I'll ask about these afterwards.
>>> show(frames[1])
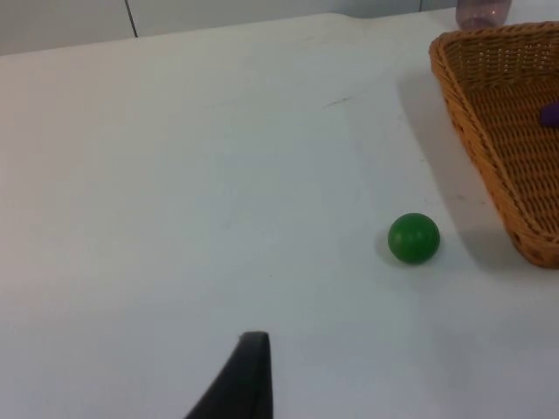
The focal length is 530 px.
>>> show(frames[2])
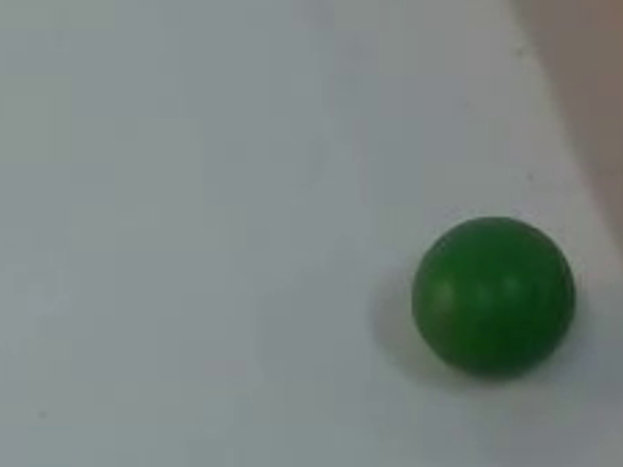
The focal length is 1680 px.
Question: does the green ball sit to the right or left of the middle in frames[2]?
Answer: right

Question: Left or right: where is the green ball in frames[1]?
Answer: right

